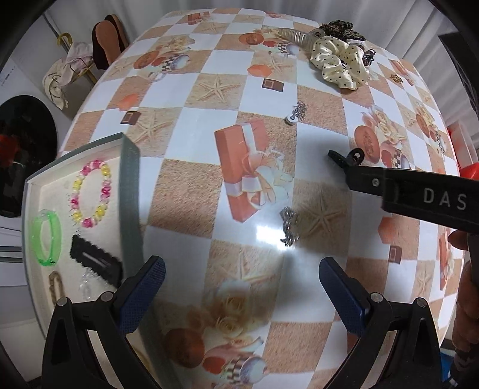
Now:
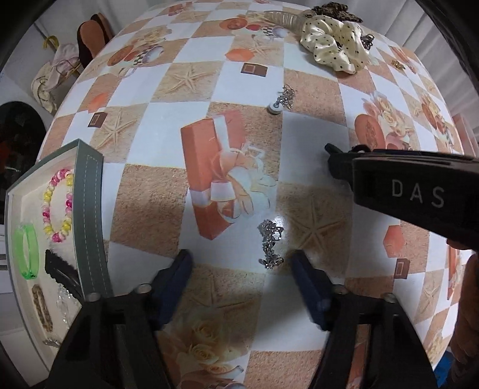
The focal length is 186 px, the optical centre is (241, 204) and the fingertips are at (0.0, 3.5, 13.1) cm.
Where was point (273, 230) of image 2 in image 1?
[290, 215]
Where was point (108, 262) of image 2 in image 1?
[144, 244]
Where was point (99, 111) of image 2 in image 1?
[131, 110]
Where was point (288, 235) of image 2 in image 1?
[302, 220]
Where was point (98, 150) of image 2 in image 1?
[135, 145]
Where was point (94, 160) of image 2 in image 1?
[133, 153]
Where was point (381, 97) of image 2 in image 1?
[378, 110]
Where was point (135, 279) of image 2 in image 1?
[169, 258]
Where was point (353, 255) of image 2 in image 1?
[353, 240]
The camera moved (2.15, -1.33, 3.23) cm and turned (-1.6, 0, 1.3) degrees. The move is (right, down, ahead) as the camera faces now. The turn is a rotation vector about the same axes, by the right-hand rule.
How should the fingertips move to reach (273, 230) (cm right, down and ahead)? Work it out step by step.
Same point in image 1: (290, 215)
Lens distortion: small
Corrected for the turn = (290, 215) rotated by (1.6, 0, -1.3) degrees = (290, 209)
Parallax in y = 209 − 230 = -21 px
Pixels from centre = 209 − 204 = 5 px
Depth = (focal length × move down − pixels from centre × move ahead) / parallax = (186 × (-1.33) − 5 × 3.23) / (-21) = (-247.38 − 16.15) / (-21) = -263.53 / (-21) = 12.5 cm
Right of the camera = (x − centre x) × depth / focal length = (273 − 241) × 12.5 / 186 = 2.2 cm
Down from the camera = (y − centre y) × depth / focal length = (230 − 204) × 12.5 / 186 = 1.7 cm
From the fingertips = (right, down, depth) − fingertips = (2.2, 1.7, 12.5) − (0.0, 3.5, 13.1) = (2.2, -1.8, -0.6) cm
Would closing now pinch that exact spot? maybe
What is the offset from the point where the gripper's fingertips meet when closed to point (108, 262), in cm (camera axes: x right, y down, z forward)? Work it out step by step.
Same point in image 1: (144, 244)
Lens distortion: too large to triangulate
Estimated depth ≈ 11.9 cm
Right of the camera ≈ -11.0 cm
Down from the camera ≈ 4.8 cm
From the fingertips = (right, down, depth) − fingertips = (-11.0, 4.8, 11.9) − (0.0, 3.5, 13.1) = (-11.0, 1.3, -1.2) cm
Would closing now pinch that exact spot? no
